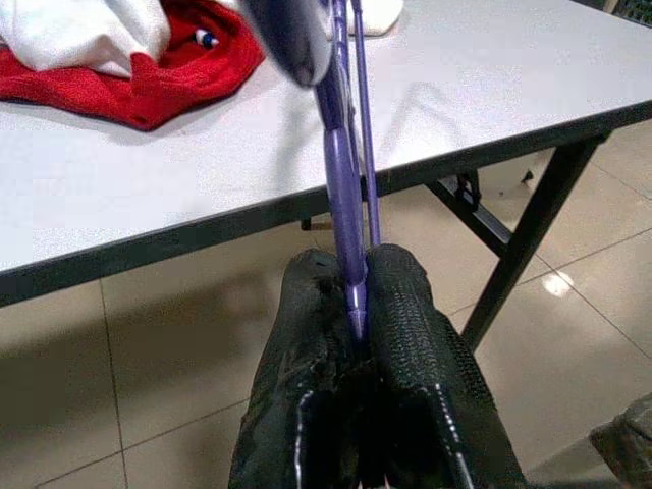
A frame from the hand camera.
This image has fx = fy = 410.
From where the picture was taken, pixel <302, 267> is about 8.2cm away.
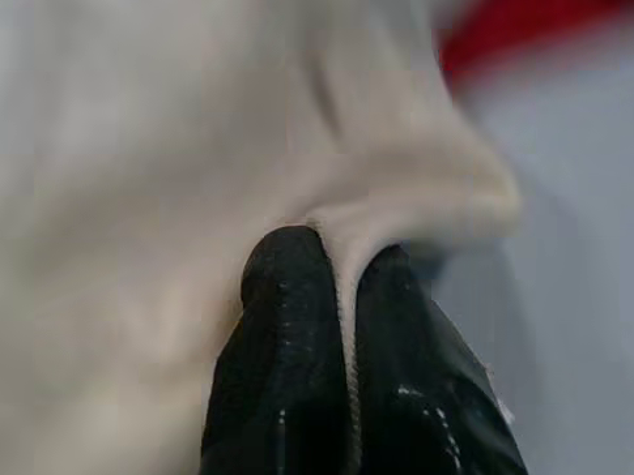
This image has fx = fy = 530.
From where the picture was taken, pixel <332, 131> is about 11.4cm away.
